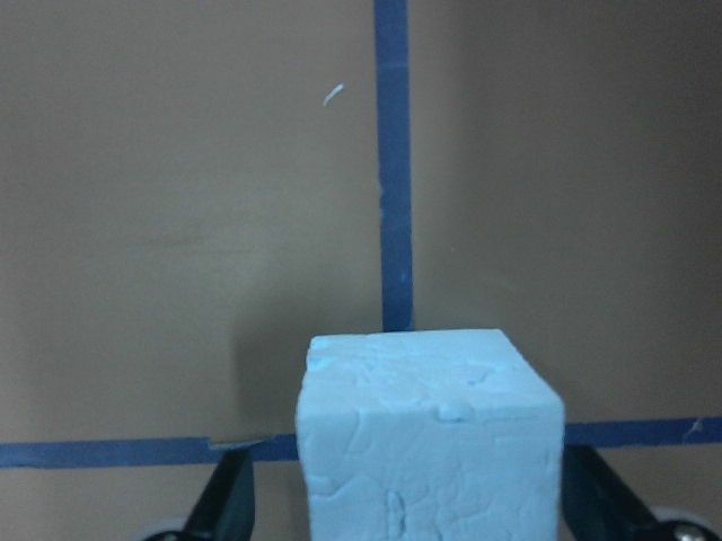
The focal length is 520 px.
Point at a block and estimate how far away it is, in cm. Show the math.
Location: (430, 431)
Endpoints: (298, 435), (562, 435)
Span in the image = 562 − 298 = 264 px
Physical span ≈ 5.7 cm
Depth = focal length × physical span ÷ span in the image = 520 × 5.7 ÷ 264 = 11.2 cm
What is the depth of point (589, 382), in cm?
17.5
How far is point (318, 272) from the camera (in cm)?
16.7
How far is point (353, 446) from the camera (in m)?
0.113
